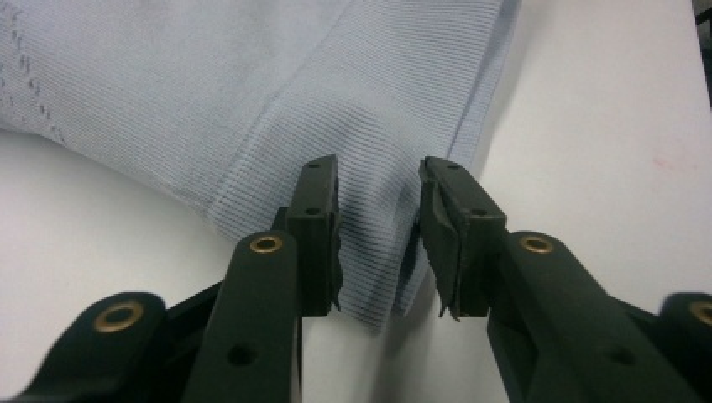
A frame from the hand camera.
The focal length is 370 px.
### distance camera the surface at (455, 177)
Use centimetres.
9.3 centimetres from the camera.

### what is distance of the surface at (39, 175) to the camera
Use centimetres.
It's about 14.0 centimetres away.

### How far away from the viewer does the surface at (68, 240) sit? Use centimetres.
It's about 12.5 centimetres away.

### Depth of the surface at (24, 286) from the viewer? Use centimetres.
I'd estimate 11.8 centimetres.

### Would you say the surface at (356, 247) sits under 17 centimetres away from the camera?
Yes

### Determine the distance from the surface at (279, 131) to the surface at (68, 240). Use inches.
Estimated: 3.3 inches.

